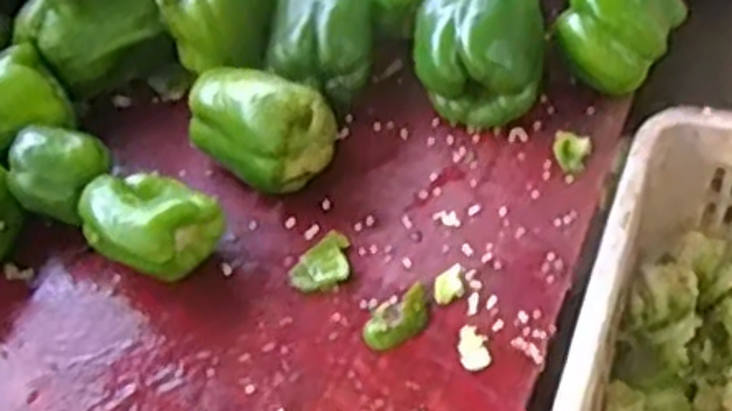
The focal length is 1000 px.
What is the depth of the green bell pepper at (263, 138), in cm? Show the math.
Opposite edges: (188, 131), (339, 131)
Actual size: about 10.9 cm
Size in pixels = 339 - 188 = 151 px
Distance from the camera = focal length * actual size / size in pixels = 1000 * 10.9 / 151 = 72.2 cm
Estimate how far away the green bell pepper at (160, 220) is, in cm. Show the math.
Opposite edges: (79, 226), (226, 226)
Actual size: about 10.0 cm
Size in pixels = 226 - 79 = 147 px
Distance from the camera = focal length * actual size / size in pixels = 1000 * 10.0 / 147 = 68.0 cm
